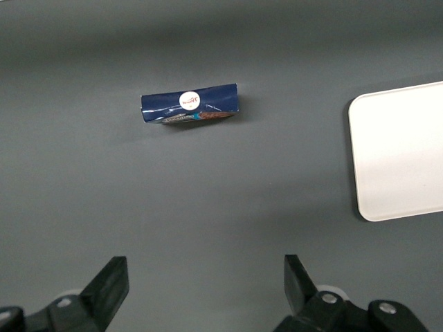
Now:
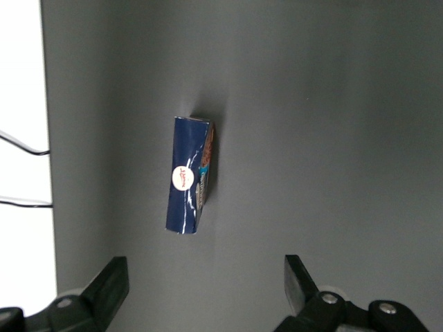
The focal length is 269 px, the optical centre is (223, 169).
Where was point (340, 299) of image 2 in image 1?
on the gripper
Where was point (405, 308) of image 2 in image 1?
on the gripper
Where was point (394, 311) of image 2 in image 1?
on the gripper
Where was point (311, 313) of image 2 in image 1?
on the gripper
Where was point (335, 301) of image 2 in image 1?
on the gripper
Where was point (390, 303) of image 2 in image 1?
on the gripper
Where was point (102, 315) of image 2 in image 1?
on the gripper
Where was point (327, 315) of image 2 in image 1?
on the gripper
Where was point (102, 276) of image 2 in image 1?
on the gripper
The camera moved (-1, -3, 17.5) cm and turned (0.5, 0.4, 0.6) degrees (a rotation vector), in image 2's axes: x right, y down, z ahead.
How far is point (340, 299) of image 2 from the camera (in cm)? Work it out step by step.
In image 1: it moves with the camera, so can't triangulate
Depth by eye ~ 10.2 cm
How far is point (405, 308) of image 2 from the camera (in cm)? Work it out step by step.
In image 1: it moves with the camera, so can't triangulate
Depth by eye ~ 9.4 cm
